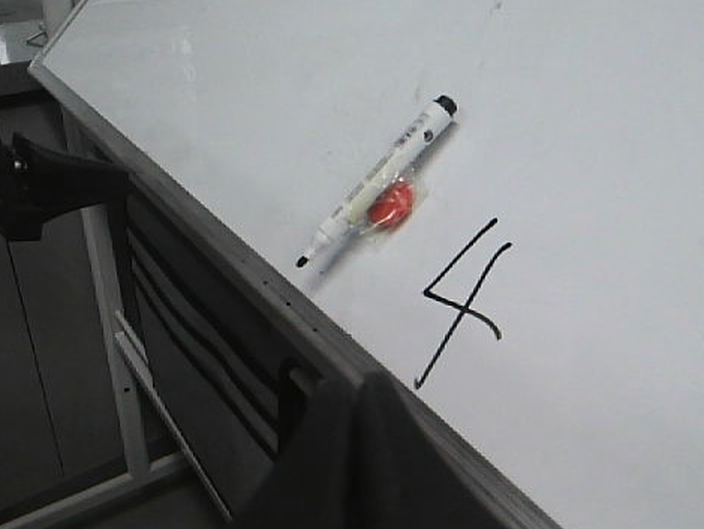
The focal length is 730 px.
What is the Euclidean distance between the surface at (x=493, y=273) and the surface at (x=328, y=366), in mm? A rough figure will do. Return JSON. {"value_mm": 104}
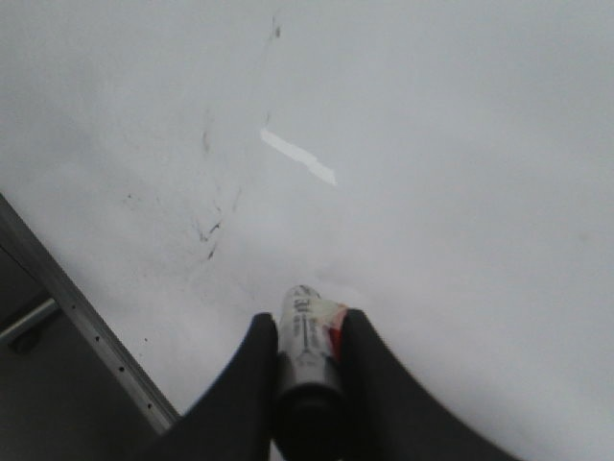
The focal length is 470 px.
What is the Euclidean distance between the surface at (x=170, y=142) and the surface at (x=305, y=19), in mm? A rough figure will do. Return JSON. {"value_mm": 110}
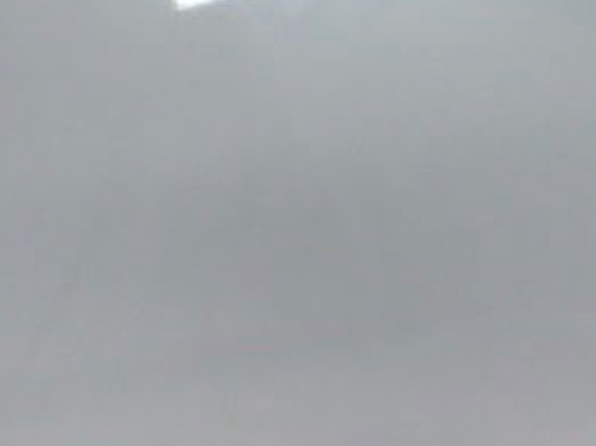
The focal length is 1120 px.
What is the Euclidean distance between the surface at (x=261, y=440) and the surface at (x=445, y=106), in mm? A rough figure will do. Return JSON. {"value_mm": 67}
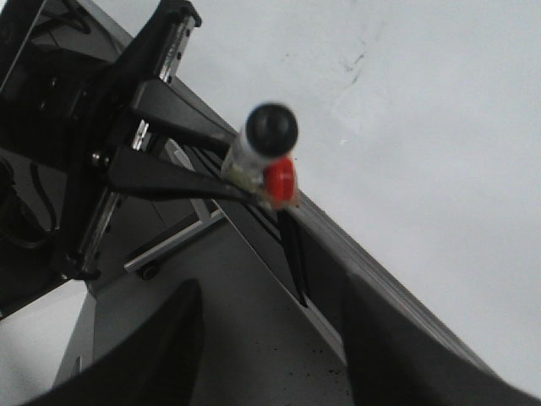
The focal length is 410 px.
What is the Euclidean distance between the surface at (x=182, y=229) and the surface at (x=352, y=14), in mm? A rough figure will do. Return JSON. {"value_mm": 1163}
